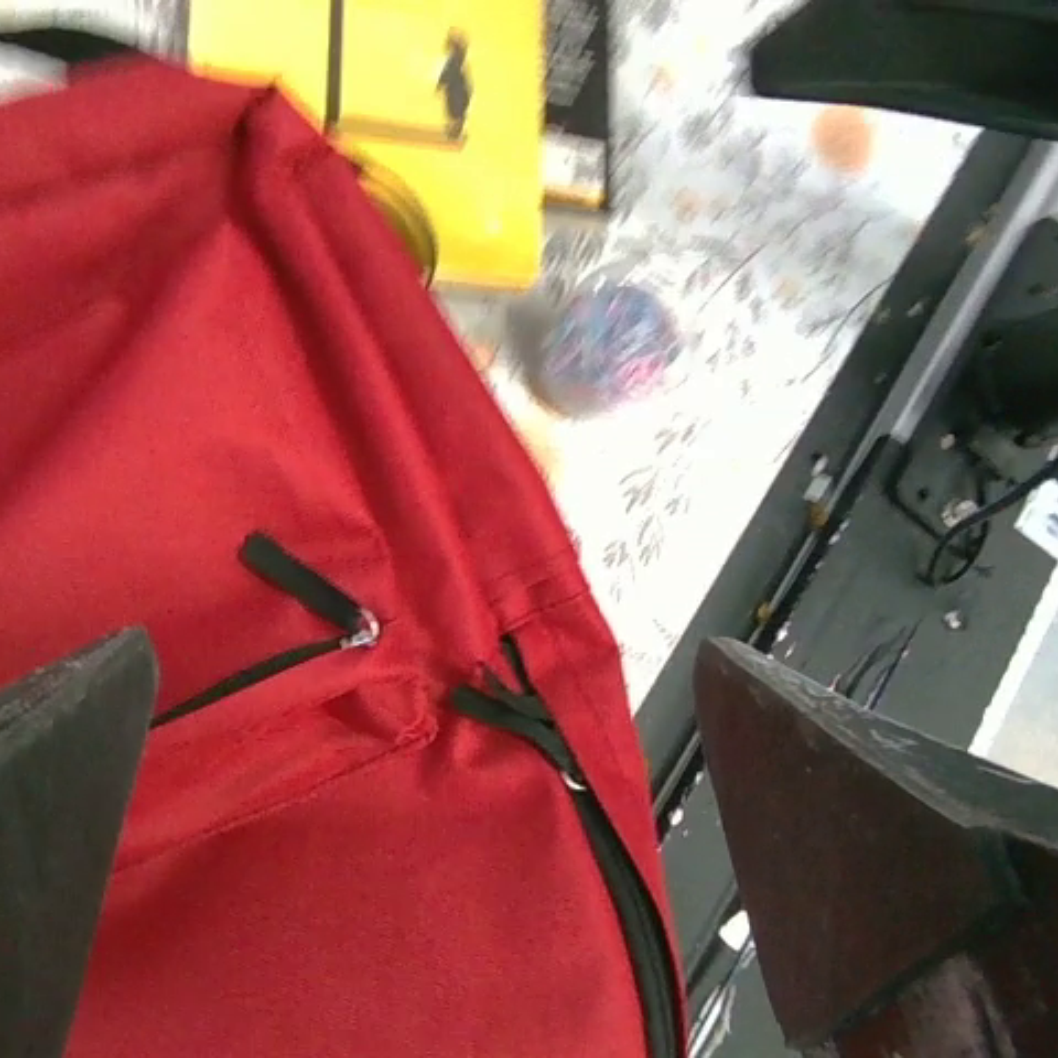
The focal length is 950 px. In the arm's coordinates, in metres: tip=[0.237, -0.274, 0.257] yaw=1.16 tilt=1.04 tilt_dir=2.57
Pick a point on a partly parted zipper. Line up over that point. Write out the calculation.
Partly parted zipper: pixel (503, 706)
Spot straight below the gripper: (295, 669)
Error right in the picture ≈ 0.071 m
Error up in the picture ≈ -0.010 m
Picture right, in the arm's axes = (cos(yaw), sin(yaw)) = (cos(1.16), sin(1.16)) = (0.399, 0.917)
Picture up, in the arm's axes = (-sin(yaw), cos(yaw)) = (-0.917, 0.399)
Move = error right * picture right + error up * picture up = 0.071 * (0.399, 0.917) + (-0.010) * (-0.917, 0.399) = (0.037, 0.061) m
Target = tip + move = (0.237, -0.274) + (0.037, 0.061) = (0.274, -0.213) m
Distance to move = sqrt(0.037^2 + 0.061^2) = 0.071 m
Already lined up (within 0.02 m)? 0.071 >= 0.02, so no
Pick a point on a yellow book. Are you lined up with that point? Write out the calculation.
Yellow book: pixel (406, 76)
Spot straight below the gripper: (295, 669)
Error right in the picture ≈ 0.049 m
Error up in the picture ≈ 0.247 m
Picture right, in the arm's axes = (cos(yaw), sin(yaw)) = (cos(1.16), sin(1.16)) = (0.399, 0.917)
Picture up, in the arm's axes = (-sin(yaw), cos(yaw)) = (-0.917, 0.399)
Move = error right * picture right + error up * picture up = 0.049 * (0.399, 0.917) + 0.247 * (-0.917, 0.399) = (-0.207, 0.143) m
Target = tip + move = (0.237, -0.274) + (-0.207, 0.143) = (0.030, -0.131) m
Distance to move = sqrt((-0.207)^2 + 0.143^2) = 0.252 m
Lined up (within 0.02 m)? 0.252 >= 0.02, so no
